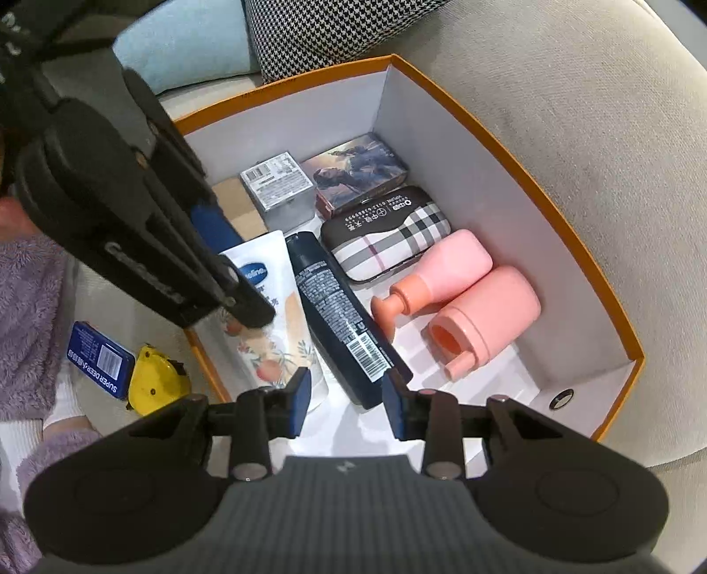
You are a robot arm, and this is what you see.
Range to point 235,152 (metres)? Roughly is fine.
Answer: 0.23
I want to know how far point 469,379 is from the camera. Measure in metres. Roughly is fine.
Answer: 0.25
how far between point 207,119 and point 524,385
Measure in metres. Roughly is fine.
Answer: 0.32
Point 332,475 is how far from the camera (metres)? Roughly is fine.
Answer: 0.06
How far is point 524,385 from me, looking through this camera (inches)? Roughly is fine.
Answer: 10
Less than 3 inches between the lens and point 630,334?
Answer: no
